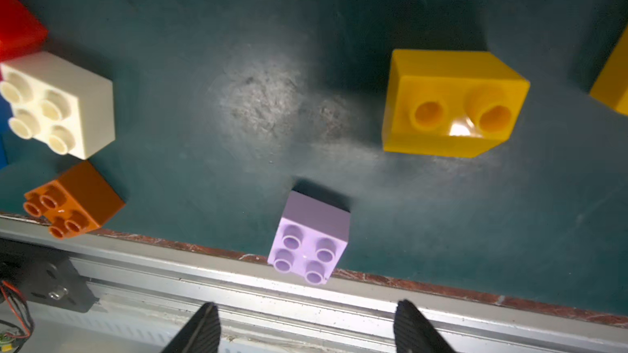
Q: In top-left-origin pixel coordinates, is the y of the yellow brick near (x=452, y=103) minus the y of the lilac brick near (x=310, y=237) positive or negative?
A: negative
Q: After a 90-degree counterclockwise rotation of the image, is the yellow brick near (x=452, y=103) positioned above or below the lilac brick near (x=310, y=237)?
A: above
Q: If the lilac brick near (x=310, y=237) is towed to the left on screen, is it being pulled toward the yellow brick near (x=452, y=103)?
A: no
